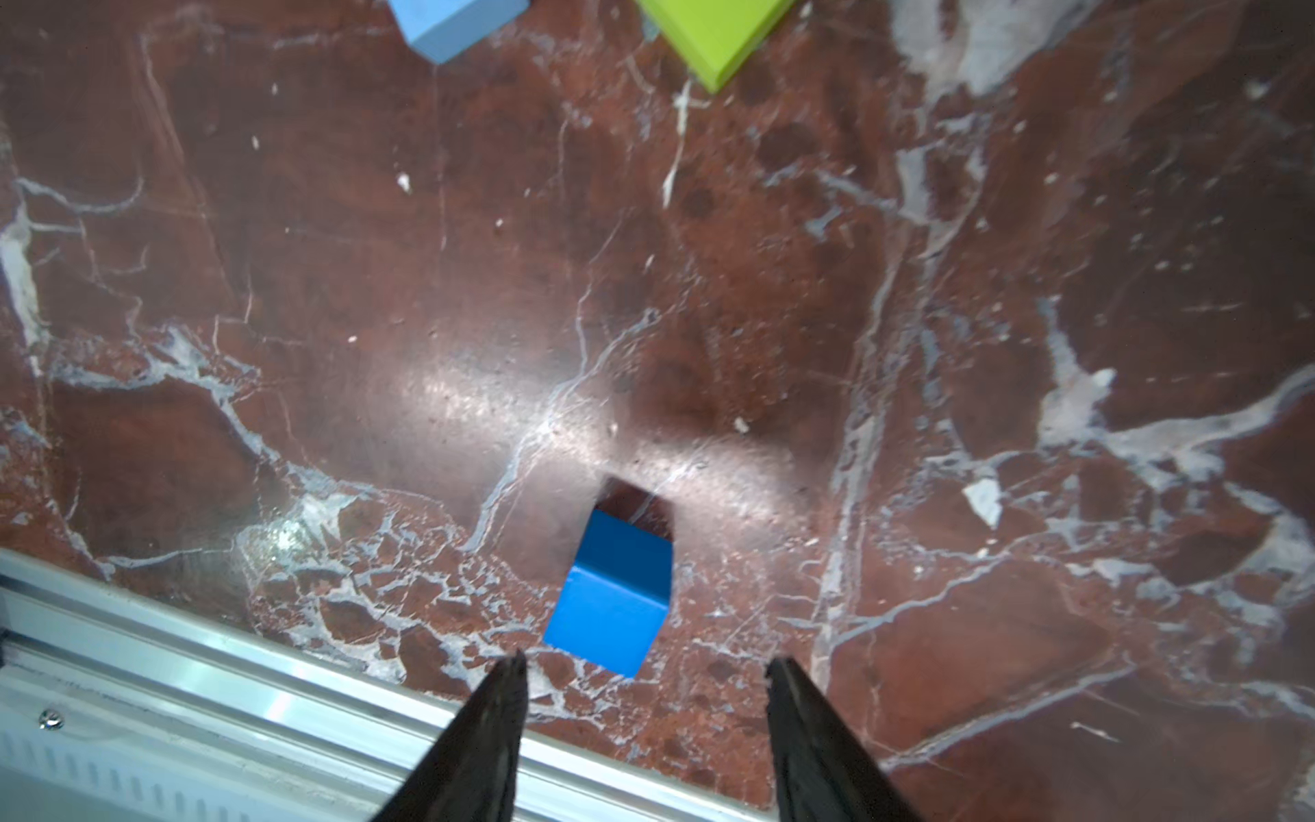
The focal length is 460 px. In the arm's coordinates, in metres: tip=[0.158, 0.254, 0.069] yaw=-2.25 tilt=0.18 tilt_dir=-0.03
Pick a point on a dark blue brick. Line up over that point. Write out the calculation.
Dark blue brick: pixel (614, 597)
Going straight down, the gripper lands at: (670, 512)
Error right in the image ~ -0.014 m
Error up in the image ~ -0.008 m
Image right, in the arm's axes = (cos(yaw), sin(yaw)) = (cos(-2.25), sin(-2.25)) = (-0.628, -0.778)
Image up, in the arm's axes = (-sin(yaw), cos(yaw)) = (0.778, -0.628)
Move = error right * image right + error up * image up = -0.014 * (-0.628, -0.778) + (-0.008) * (0.778, -0.628) = (0.003, 0.016) m
Target = tip + move = (0.158, 0.254) + (0.003, 0.016) = (0.161, 0.270) m
Distance to move = sqrt(0.003**2 + 0.016**2) = 0.016 m
Lined up already (within 0.02 m)? 0.016 < 0.02, so yes
